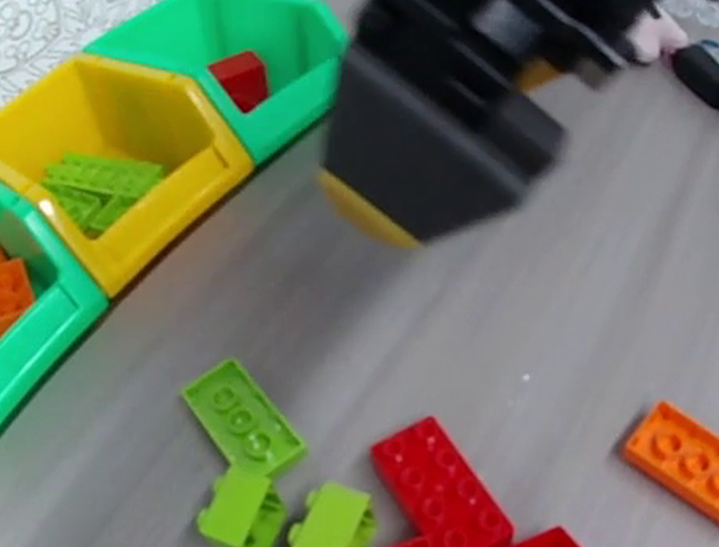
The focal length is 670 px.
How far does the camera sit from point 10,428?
32.0 centimetres

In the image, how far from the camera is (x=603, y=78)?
0.162m

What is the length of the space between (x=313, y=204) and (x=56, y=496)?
228 mm

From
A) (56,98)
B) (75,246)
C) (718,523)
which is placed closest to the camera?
(718,523)

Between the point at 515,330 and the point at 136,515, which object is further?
the point at 515,330

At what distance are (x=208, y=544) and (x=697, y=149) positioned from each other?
1.294 ft

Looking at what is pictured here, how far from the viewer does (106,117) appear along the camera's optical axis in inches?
18.07

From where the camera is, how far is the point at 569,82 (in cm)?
48.2

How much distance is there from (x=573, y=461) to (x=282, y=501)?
0.129 m

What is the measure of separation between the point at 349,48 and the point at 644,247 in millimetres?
260

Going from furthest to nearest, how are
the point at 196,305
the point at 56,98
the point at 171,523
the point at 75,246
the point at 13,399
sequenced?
the point at 56,98
the point at 196,305
the point at 75,246
the point at 13,399
the point at 171,523

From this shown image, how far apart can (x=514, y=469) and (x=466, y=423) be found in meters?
0.032

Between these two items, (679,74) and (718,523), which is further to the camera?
(679,74)

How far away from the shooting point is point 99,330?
359 millimetres

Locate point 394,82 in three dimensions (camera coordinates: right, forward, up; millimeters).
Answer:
(8, 162, 48)

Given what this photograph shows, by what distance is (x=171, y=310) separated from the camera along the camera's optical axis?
1.191 ft

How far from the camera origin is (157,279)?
0.382 meters

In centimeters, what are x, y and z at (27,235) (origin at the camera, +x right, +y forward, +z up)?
(-18.1, 32.7, 2.3)

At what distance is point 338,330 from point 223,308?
67 mm

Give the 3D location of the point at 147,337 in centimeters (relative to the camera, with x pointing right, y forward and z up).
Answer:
(-11.7, 35.2, -3.3)

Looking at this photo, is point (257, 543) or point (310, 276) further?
point (310, 276)

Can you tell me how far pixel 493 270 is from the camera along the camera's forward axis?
1.171 ft

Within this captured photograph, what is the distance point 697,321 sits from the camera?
31.9cm
